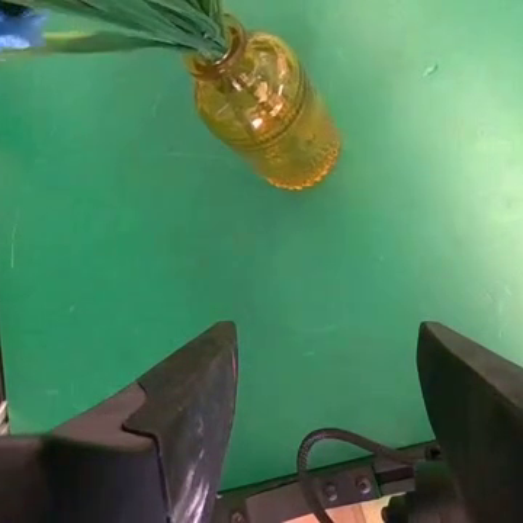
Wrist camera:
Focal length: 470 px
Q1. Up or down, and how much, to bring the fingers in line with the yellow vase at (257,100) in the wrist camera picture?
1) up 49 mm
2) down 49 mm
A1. 1) up 49 mm

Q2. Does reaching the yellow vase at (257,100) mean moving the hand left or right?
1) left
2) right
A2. 1) left

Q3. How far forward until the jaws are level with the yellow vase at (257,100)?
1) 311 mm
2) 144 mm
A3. 2) 144 mm

